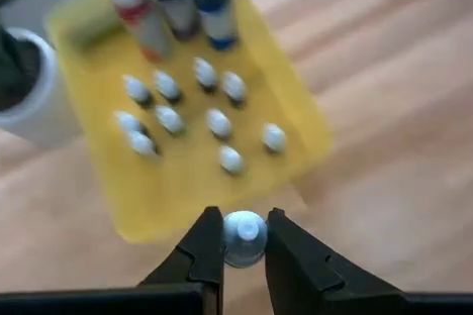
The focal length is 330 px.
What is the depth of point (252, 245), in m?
0.096
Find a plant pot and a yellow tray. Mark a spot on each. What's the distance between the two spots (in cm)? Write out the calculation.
Plant pot: pixel (39, 120), depth ~ 30.1 cm
Yellow tray: pixel (161, 192), depth ~ 32.8 cm
Gap across the image ~ 12.7 cm
Depth gap = 32.8 - 30.1 = 2.7 cm
Straight-line distance = sqrt(gap across the image**2 + depth gap**2) = sqrt(12.7**2 + 2.7**2) = 13.0 cm
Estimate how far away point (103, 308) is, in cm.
3.5
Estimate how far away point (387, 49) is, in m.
0.336
